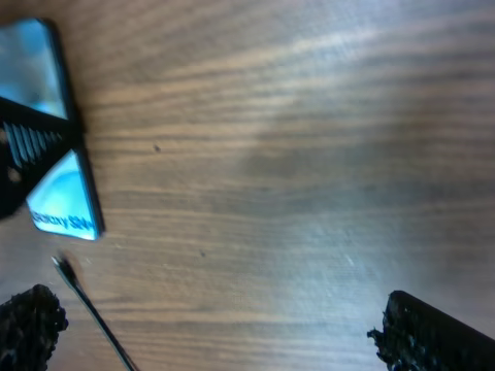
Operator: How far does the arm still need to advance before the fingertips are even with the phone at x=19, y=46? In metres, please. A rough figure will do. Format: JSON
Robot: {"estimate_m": 0.17}
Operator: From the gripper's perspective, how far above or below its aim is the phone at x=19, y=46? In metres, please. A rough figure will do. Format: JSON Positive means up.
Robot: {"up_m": 0.06}
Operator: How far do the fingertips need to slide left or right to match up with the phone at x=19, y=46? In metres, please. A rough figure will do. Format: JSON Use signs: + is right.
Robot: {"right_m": -0.14}
